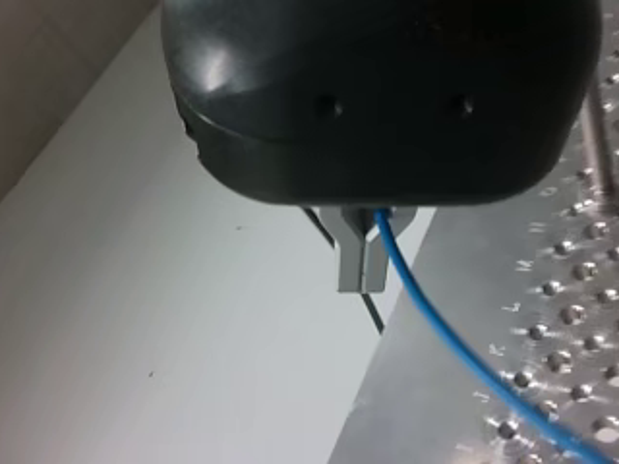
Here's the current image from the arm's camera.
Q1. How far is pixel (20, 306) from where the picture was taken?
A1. Looks like 1.722 m.

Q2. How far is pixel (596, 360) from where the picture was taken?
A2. Looks like 0.207 m.

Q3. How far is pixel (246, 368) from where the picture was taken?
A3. Looks like 1.186 m.

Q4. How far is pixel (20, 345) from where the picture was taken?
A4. Looks like 1.607 m.

